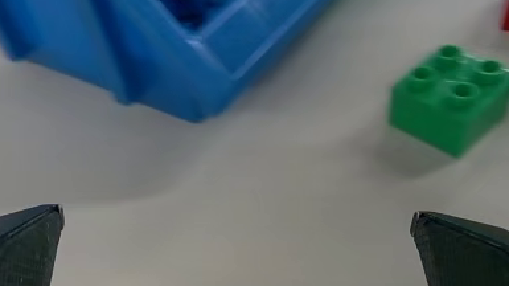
**For the green block @ (454, 98) to be deleted by the crop, which half of the frame should be trimmed off, right or left?**
right

**If the robot turned its wrist camera as little as possible so that the green block @ (454, 98) just slipped out of view, would it turn left or right?**
left

